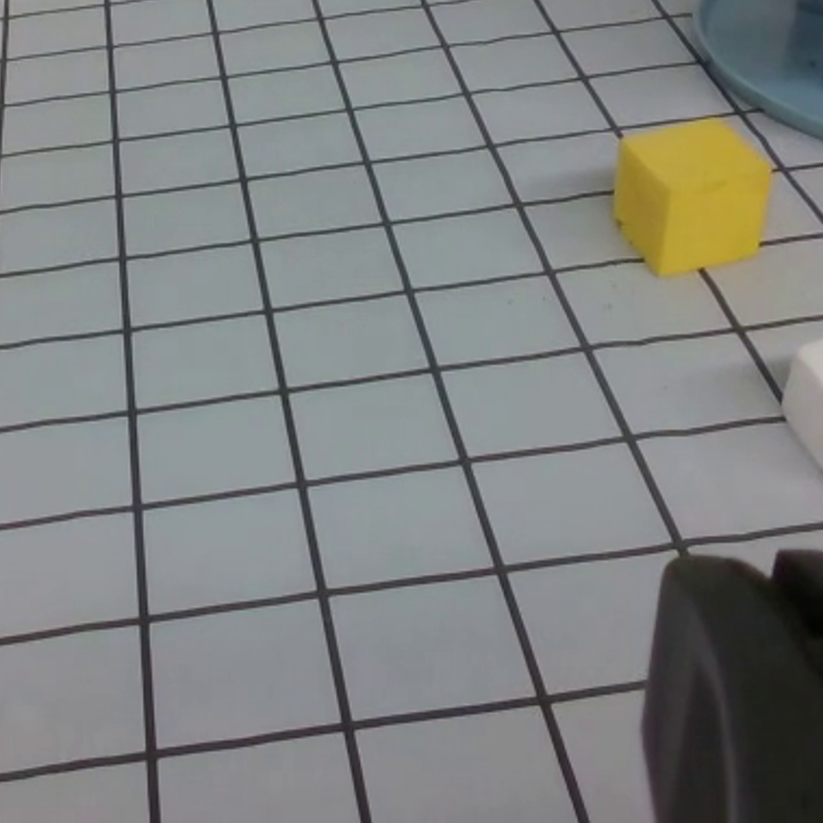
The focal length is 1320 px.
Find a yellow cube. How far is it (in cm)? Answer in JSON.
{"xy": [693, 183], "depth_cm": 47.2}
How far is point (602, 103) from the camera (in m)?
0.59
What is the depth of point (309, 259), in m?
0.51
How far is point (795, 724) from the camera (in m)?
0.09
